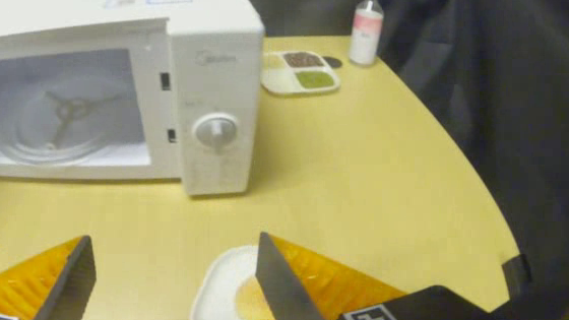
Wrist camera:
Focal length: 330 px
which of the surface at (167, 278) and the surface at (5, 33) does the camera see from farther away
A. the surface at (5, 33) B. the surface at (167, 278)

B.

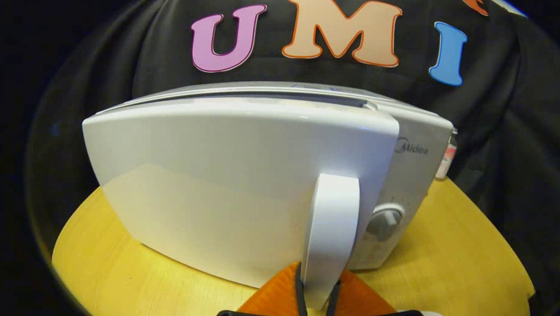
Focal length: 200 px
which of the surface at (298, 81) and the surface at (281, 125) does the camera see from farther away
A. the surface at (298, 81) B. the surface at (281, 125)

A.

